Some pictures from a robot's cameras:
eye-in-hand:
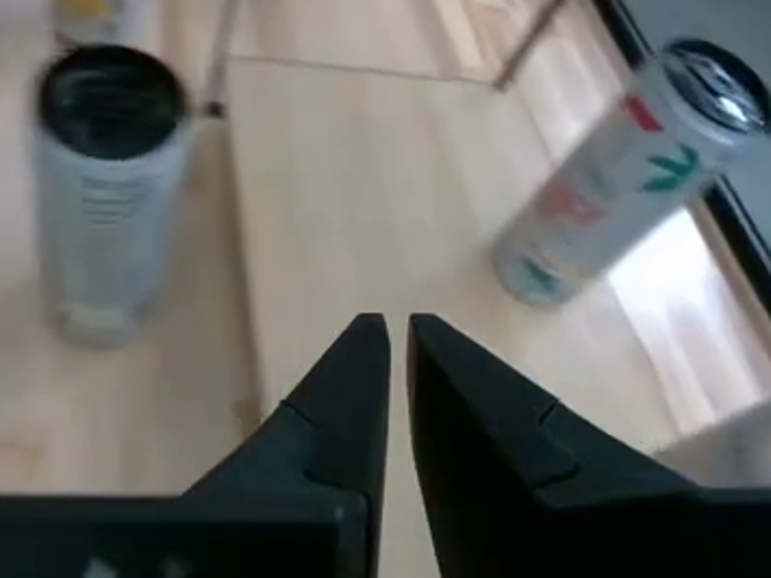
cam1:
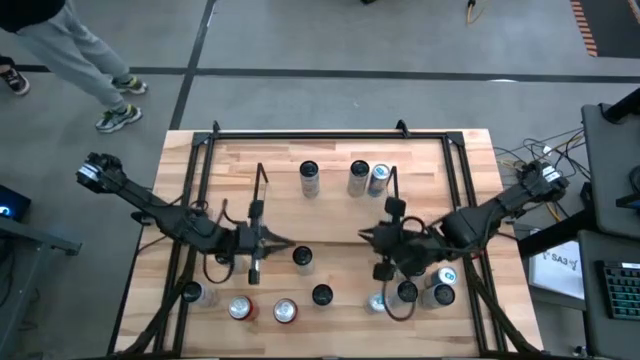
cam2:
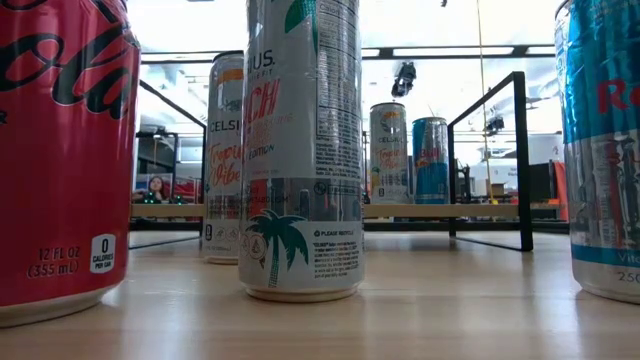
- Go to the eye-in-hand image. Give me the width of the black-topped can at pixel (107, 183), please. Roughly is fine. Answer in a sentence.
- It's about 50 millimeters across.
